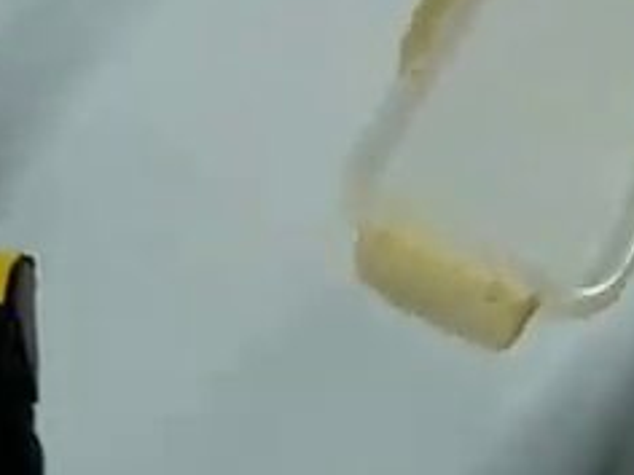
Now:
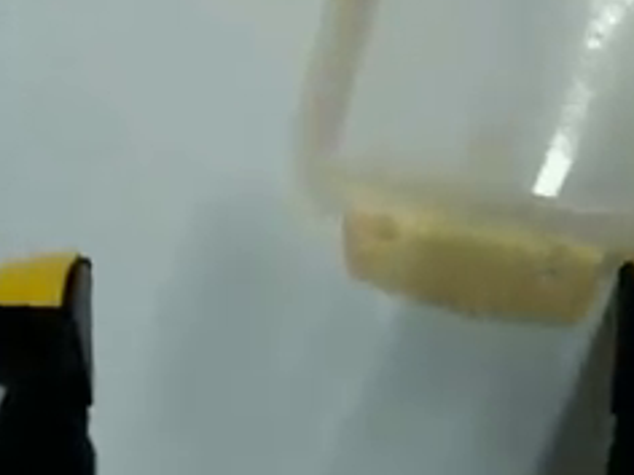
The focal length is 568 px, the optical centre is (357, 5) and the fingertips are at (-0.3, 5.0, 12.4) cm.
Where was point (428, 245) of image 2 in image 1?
[414, 260]
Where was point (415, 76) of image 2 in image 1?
[440, 146]
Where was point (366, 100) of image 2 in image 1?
[401, 157]
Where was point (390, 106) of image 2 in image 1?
[417, 163]
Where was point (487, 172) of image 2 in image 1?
[475, 221]
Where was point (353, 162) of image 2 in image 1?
[379, 201]
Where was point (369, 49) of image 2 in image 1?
[412, 123]
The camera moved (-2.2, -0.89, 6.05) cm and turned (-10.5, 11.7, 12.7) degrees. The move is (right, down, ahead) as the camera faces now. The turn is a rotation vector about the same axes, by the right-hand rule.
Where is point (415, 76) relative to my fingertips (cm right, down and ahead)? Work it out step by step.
In image 1: (440, 146)
Lens distortion: small
With the camera's turn undone = (440, 146) rotated by (10.5, -11.7, -12.7) degrees = (340, 30)
Disparity in x = 340 - 415 = -75 px
Pixels from centre = 340 - 357 = -17 px
Depth = (focal length × move right - pixels from centre × move ahead) / disparity = (568 × (-2.2) - (-17) × 6.05) / (-75) = (-1249.6 - (-102.85)) / (-75) = -1146.75 / (-75) = 15.3 cm
Right of the camera = (x - centre x) × depth / focal length = (415 - 357) × 15.3 / 568 = 1.6 cm
Down from the camera = (y - centre y) × depth / focal length = (76 - 5) × 15.3 / 568 = 1.9 cm
From the fingertips = (right, down, depth) - fingertips = (1.6, 1.9, 15.3) - (-0.3, 5.0, 12.4) = (1.9, -3.1, 2.9) cm
Between the fingers? no
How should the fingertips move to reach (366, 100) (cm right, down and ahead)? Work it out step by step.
In image 1: (401, 157)
Lens distortion: small
With the camera's turn undone = (401, 157) rotated by (10.5, -11.7, -12.7) degrees = (306, 50)
Disparity in x = 306 - 366 = -60 px
Pixels from centre = 306 - 357 = -51 px
Depth = (focal length × move right - pixels from centre × move ahead) / disparity = (568 × (-2.2) - (-51) × 6.05) / (-60) = (-1249.6 - (-308.55)) / (-60) = -941.05 / (-60) = 15.7 cm
Right of the camera = (x - centre x) × depth / focal length = (366 - 357) × 15.7 / 568 = 0.2 cm
Down from the camera = (y - centre y) × depth / focal length = (100 - 5) × 15.7 / 568 = 2.6 cm
From the fingertips = (right, down, depth) - fingertips = (0.2, 2.6, 15.7) - (-0.3, 5.0, 12.4) = (0.5, -2.4, 3.3) cm
Between the fingers? no
